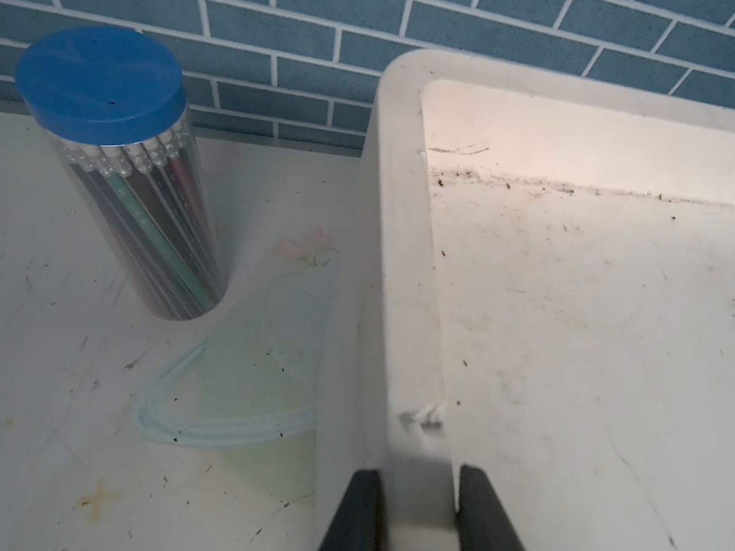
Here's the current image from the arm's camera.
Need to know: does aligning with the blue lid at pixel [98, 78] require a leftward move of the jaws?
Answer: yep
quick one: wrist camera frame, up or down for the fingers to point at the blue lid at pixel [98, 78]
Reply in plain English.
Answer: To point right at the blue lid at pixel [98, 78], the image-frame shift for the gripper is up.
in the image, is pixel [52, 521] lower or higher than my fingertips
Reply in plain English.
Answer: Pixel [52, 521] is lower in the image.
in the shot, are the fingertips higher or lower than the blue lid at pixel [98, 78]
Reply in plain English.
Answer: In the shot, the fingertips appear lower than the blue lid at pixel [98, 78].
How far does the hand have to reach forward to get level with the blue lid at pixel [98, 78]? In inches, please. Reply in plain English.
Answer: Ignoring sideways offset, the blue lid at pixel [98, 78] is ahead of the fingertips along the approach axis by 5.8 in.
